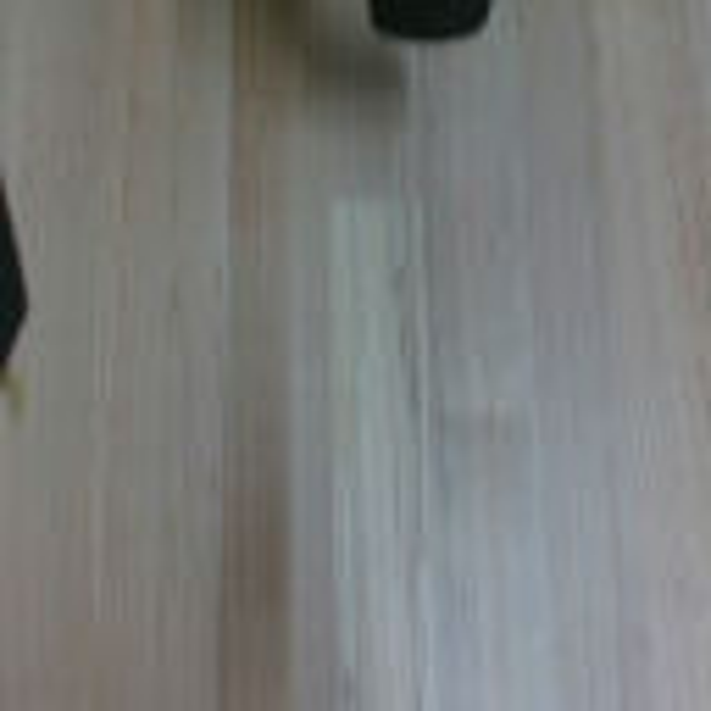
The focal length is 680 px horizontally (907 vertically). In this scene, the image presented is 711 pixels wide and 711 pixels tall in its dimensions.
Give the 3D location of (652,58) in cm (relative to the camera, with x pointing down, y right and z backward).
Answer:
(-8.3, 11.2, -26.1)

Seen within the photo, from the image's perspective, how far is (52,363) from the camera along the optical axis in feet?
0.713

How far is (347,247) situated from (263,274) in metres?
0.029

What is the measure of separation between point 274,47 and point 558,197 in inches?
4.28

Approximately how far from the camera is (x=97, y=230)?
0.746 feet

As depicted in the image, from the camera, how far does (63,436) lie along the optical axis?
0.213 m

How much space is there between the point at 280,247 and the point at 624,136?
13.0 centimetres

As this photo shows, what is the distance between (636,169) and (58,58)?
20.6 cm

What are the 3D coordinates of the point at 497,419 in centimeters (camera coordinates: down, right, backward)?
(1.6, 4.6, -22.7)

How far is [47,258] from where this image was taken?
0.224 metres

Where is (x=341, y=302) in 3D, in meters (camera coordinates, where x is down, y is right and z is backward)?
(-0.013, -0.005, -0.230)

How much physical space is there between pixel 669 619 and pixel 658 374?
0.060 meters

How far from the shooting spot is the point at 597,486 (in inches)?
8.86

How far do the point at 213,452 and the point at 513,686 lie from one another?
10.7 cm

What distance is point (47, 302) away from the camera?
221 mm

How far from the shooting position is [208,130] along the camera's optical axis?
23.8cm

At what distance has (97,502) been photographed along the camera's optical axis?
0.689 feet

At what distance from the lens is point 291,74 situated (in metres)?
0.245
